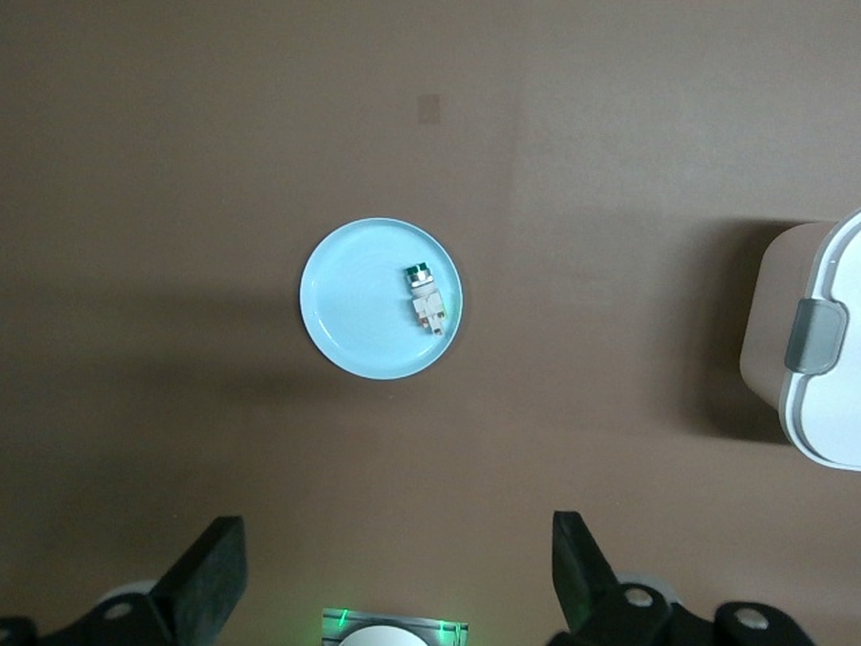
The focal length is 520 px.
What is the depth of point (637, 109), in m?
0.545
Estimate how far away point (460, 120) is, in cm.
55.7
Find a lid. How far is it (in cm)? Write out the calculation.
Pixel: (821, 403)
Edge pixels: (820, 245), (820, 463)
Apparent size = 463 - 245 = 218 px
Real size ≈ 19.5 cm
Distance from the camera = focal length · real size / apparent size = 520 · 19.5 / 218 = 46.5 cm
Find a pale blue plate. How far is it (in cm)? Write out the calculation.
Pixel: (354, 292)
Edge pixels: (300, 298), (462, 298)
Apparent size = 462 - 300 = 162 px
Real size ≈ 18.4 cm
Distance from the camera = focal length · real size / apparent size = 520 · 18.4 / 162 = 59.1 cm
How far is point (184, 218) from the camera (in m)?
0.595
